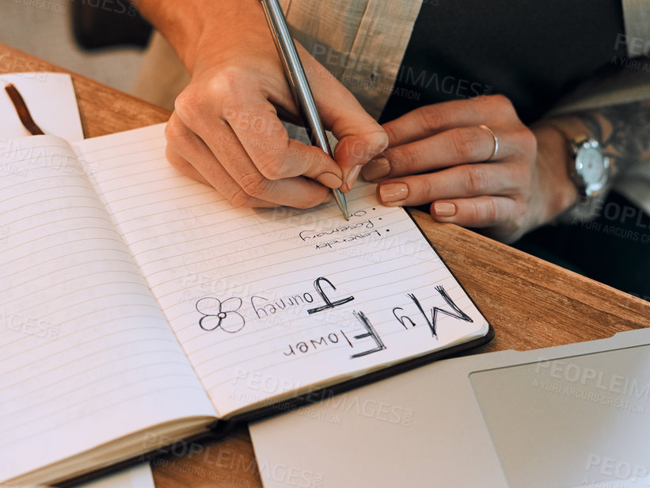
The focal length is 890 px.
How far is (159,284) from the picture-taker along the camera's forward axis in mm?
598

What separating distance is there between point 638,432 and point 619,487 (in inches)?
1.9

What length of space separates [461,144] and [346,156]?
0.13m

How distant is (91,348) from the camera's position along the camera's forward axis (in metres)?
0.54

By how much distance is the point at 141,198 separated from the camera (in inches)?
25.4

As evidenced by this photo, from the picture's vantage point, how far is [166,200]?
65 centimetres

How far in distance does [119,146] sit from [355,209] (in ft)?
0.60

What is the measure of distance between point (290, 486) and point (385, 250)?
0.20 metres

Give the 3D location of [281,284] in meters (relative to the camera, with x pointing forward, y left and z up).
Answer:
(0.61, 0.03, -0.03)

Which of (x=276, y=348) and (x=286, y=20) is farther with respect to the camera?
(x=286, y=20)

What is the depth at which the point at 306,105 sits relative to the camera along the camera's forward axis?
681 millimetres

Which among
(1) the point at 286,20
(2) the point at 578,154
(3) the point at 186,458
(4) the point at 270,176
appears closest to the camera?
(3) the point at 186,458

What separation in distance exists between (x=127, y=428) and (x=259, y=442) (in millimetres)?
85

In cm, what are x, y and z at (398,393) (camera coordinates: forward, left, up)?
(58, -5, -10)

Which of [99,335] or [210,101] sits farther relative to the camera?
[210,101]

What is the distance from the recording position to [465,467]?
21.6 inches

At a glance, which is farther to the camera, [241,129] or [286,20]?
[286,20]

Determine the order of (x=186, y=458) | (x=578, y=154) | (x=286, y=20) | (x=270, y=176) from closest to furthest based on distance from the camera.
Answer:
1. (x=186, y=458)
2. (x=270, y=176)
3. (x=286, y=20)
4. (x=578, y=154)

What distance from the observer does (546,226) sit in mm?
1064

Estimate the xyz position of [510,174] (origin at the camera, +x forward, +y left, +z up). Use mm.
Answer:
(790, -159, 59)

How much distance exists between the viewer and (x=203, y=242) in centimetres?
63

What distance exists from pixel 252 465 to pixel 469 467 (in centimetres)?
13

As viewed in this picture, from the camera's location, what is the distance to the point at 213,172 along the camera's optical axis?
2.14 ft
